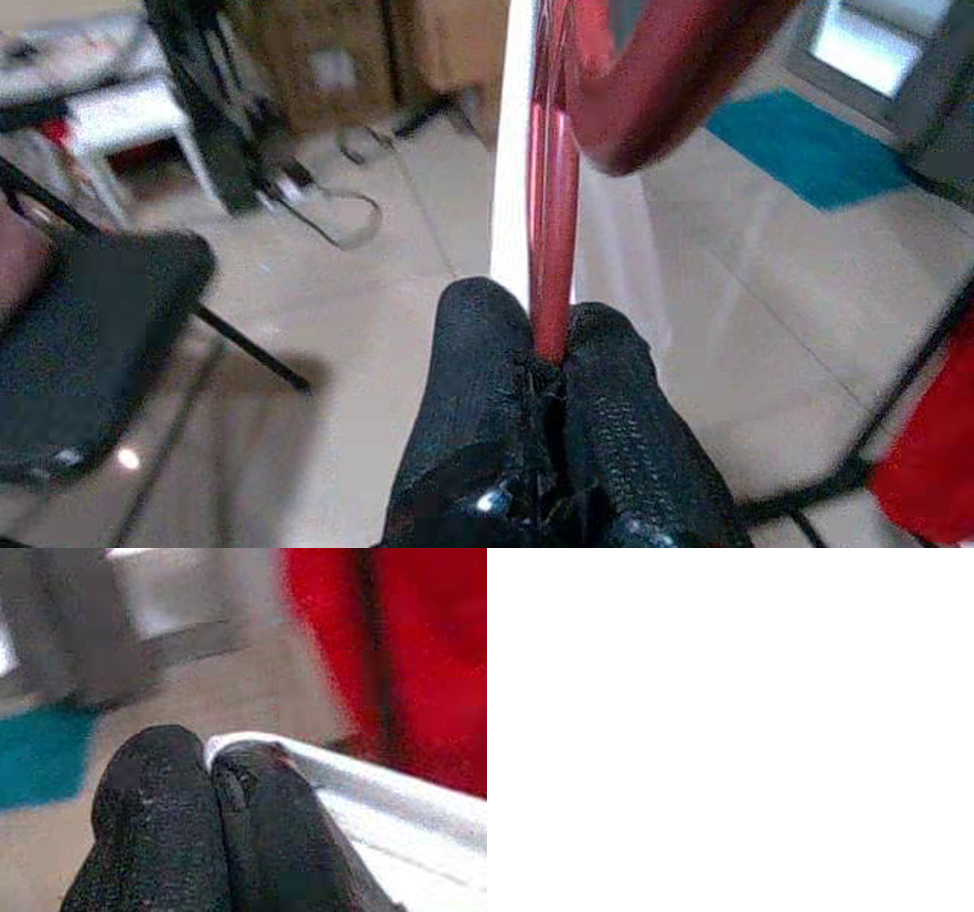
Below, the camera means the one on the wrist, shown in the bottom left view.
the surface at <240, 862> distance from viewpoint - 0.070 m
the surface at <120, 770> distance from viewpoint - 0.082 m
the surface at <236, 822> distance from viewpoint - 0.075 m
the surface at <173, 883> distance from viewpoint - 0.063 m
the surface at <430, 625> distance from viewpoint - 0.576 m
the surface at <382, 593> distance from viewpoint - 0.574 m
